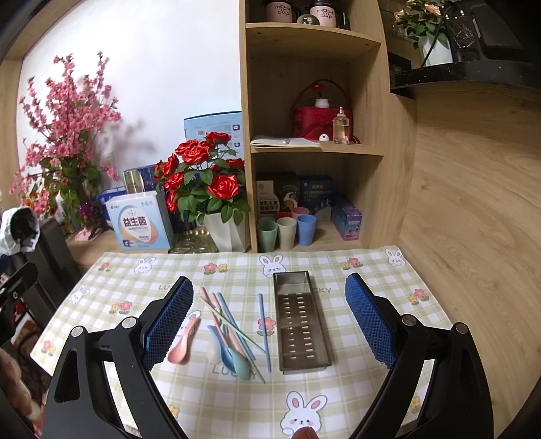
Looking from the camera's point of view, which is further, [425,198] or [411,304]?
[425,198]

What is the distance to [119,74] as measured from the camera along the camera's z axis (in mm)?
656

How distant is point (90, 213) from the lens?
2.833ft

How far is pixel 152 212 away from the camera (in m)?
0.711

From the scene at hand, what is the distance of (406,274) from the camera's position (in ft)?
1.797

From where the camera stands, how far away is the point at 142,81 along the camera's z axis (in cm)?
69.9

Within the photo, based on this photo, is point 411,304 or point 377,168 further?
point 377,168

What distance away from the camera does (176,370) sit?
1.060 ft

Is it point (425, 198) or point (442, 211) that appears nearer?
point (442, 211)

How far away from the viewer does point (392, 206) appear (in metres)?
0.619

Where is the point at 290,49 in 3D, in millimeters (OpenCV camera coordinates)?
(83, -621, 545)

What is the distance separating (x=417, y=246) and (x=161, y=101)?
1204 mm

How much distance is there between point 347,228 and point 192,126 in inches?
29.55

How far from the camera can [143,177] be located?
756mm

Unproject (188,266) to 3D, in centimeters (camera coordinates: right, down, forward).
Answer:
(-25.8, 13.8, 64.6)

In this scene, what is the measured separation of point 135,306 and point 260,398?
1.368 feet

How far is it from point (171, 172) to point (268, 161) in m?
0.461
